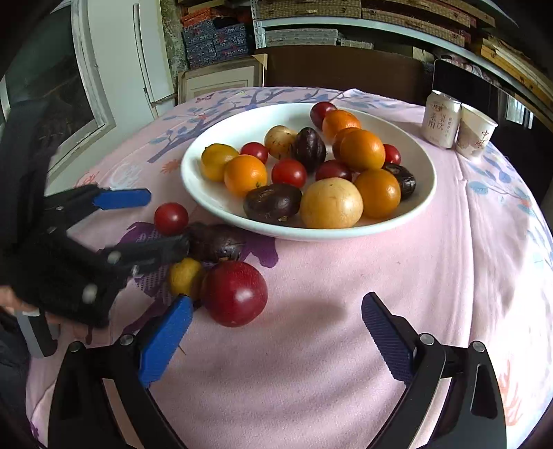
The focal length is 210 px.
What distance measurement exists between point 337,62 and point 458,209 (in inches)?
40.78

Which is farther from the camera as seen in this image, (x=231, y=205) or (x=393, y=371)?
(x=231, y=205)

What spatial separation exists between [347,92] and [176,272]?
1.725 feet

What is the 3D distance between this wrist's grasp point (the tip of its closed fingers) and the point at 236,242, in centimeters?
4.3

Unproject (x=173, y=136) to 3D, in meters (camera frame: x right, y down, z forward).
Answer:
(-0.196, -0.186, 0.334)

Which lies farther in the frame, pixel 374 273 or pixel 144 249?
pixel 374 273

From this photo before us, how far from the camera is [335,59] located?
2.492 ft

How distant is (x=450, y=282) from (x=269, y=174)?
0.616 feet

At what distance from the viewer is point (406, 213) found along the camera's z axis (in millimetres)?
120

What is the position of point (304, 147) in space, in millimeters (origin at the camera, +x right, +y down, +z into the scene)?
(23, -76, 172)

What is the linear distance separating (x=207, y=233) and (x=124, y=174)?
0.257 meters

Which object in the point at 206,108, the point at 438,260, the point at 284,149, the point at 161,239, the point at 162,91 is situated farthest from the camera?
the point at 162,91

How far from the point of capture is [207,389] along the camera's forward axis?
96 mm

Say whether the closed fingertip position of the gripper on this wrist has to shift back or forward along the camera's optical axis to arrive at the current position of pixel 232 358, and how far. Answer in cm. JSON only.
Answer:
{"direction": "back", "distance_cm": 2.0}

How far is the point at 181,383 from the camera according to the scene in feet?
0.318

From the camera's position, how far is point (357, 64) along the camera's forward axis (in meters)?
0.734

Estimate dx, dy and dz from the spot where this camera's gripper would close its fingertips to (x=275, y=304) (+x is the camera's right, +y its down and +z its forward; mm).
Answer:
(-2, 7, 1)

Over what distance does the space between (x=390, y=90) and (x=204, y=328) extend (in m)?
1.157

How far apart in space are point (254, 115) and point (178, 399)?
0.322m

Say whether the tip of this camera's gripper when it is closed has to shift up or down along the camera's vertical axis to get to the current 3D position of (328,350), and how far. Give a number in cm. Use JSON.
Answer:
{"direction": "down", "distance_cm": 3.0}

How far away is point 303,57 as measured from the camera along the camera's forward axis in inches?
31.91

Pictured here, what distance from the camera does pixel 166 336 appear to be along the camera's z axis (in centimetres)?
7.8

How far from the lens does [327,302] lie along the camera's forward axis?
12.8 centimetres

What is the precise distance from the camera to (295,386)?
96mm

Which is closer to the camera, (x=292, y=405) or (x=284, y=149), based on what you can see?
(x=292, y=405)

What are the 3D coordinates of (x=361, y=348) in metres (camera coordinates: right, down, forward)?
(0.049, 0.067, 0.106)

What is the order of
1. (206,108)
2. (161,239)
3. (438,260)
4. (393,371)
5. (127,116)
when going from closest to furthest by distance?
1. (393,371)
2. (161,239)
3. (438,260)
4. (206,108)
5. (127,116)
